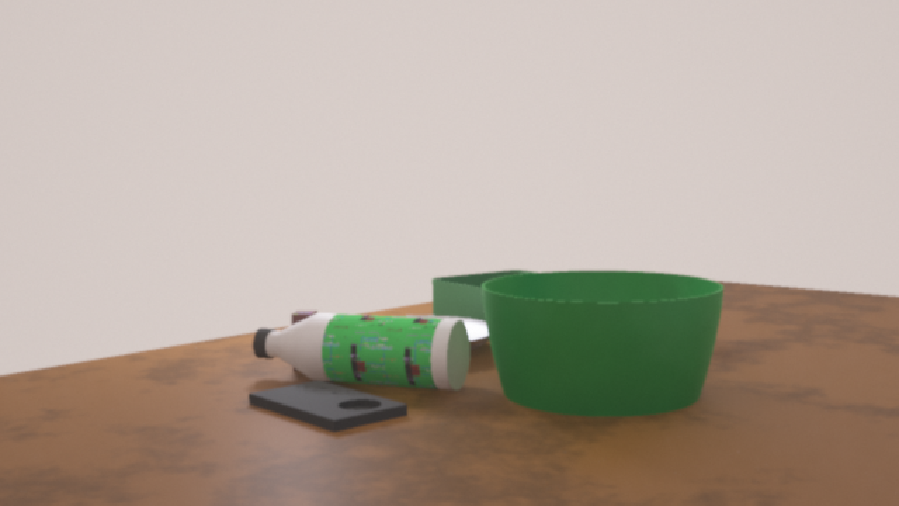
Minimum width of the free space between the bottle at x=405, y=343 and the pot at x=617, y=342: 1.0 in
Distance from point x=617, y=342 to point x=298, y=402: 10.8 in
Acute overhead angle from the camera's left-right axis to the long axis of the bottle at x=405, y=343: 20 degrees
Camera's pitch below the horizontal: 6 degrees
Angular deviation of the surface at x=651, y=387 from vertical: 15 degrees
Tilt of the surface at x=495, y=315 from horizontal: 82 degrees
